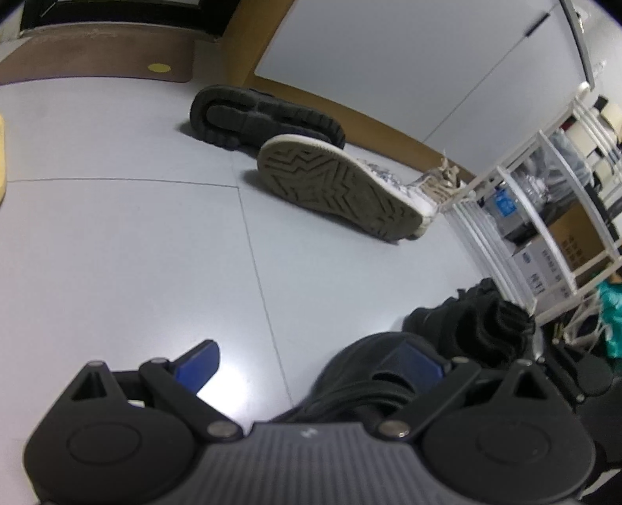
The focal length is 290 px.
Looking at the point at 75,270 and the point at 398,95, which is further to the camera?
the point at 398,95

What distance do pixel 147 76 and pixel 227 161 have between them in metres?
0.31

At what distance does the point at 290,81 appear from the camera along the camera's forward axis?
477mm

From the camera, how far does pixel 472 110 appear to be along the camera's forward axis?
0.63 m

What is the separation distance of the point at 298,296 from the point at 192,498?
1.036ft

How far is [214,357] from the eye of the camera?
0.405ft

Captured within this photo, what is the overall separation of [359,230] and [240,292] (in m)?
0.26

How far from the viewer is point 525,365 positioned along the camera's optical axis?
7.1cm

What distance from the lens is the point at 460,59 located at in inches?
19.02

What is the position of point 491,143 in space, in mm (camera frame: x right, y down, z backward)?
(578, -365, -762)

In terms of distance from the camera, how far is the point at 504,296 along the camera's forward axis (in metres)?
0.65

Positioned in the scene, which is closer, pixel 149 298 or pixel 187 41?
pixel 149 298

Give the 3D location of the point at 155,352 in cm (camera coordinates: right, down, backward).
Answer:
(-14.4, 8.9, -22.8)

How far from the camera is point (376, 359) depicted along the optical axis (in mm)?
270

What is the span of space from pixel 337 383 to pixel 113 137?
44.4 cm

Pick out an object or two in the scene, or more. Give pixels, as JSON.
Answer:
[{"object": "white wire rack", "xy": [508, 217]}]

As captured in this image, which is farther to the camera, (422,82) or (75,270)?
(422,82)

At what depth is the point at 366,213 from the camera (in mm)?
455
